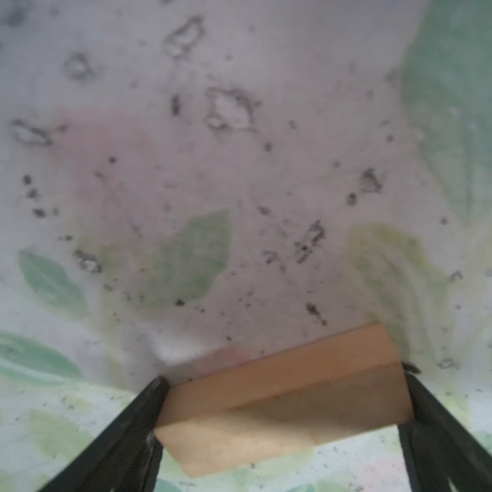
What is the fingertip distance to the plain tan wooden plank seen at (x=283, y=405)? ~17 millimetres
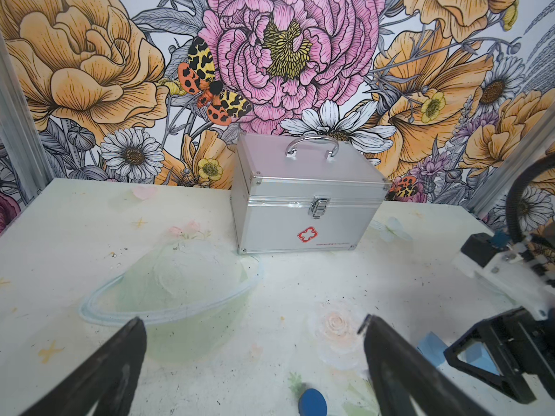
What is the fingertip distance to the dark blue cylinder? ~256 millimetres
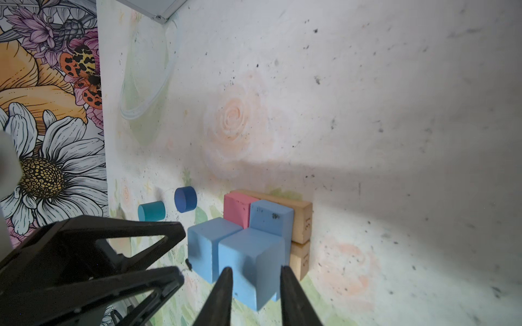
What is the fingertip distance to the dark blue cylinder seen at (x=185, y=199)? ~155 millimetres
